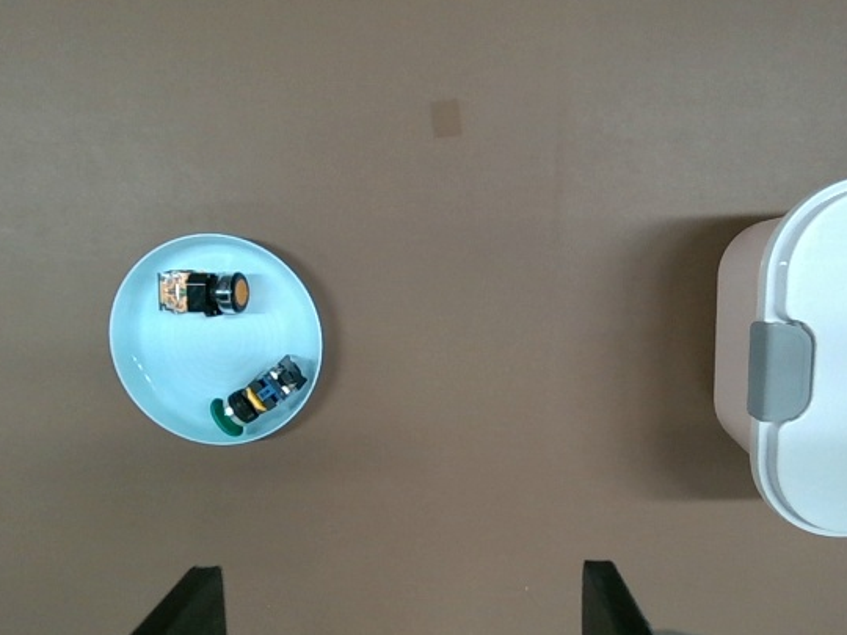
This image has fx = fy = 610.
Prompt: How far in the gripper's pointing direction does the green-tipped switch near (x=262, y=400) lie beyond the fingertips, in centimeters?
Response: Close to 34.6 cm.

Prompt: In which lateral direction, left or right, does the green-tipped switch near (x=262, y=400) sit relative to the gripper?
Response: From what I can see, left.

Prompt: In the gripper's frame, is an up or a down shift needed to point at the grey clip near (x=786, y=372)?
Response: Shift up.

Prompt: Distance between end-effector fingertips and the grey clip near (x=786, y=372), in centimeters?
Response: 31.3 cm from the fingertips.

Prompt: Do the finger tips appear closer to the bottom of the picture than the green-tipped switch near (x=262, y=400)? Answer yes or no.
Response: Yes.

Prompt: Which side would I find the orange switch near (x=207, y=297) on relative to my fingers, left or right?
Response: Left, judging by the image.

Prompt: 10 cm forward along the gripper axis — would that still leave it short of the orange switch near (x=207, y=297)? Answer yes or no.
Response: Yes

